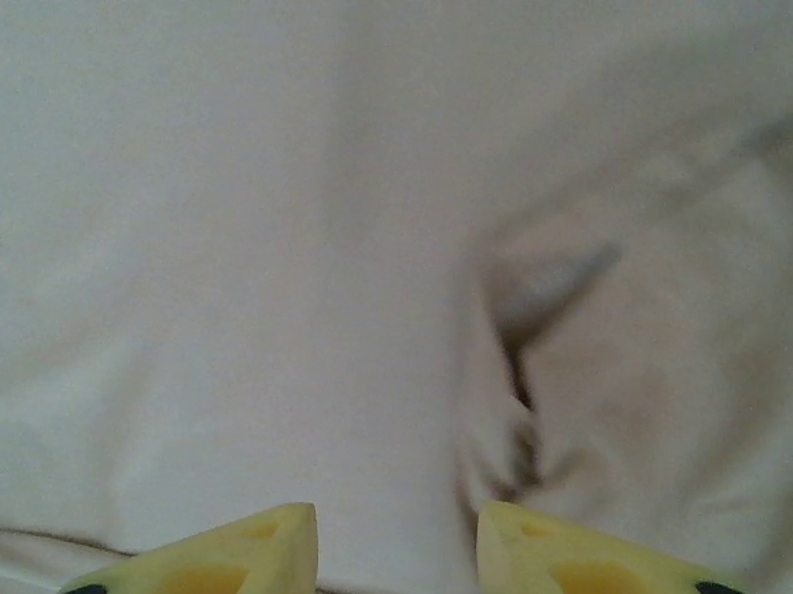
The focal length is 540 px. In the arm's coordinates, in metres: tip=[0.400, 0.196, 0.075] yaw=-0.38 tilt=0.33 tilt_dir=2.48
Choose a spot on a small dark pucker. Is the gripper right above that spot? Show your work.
Small dark pucker: pixel (520, 329)
Spot straight below the gripper: (463, 387)
Gap right in the picture ~ 0.013 m
Gap up in the picture ~ 0.018 m
Picture right, in the arm's axes = (cos(yaw), sin(yaw)) = (cos(-0.38), sin(-0.38)) = (0.929, -0.371)
Picture up, in the arm's axes = (-sin(yaw), cos(yaw)) = (0.371, 0.929)
Move = gap right * picture right + gap up * picture up = 0.013 * (0.929, -0.371) + 0.018 * (0.371, 0.929) = (0.019, 0.012) m
Target = tip + move = (0.400, 0.196) + (0.019, 0.012) = (0.419, 0.208) m
Distance to move = sqrt(0.019**2 + 0.012**2) = 0.022 m
Lined up (within 0.02 m)? 0.022 >= 0.02, so no
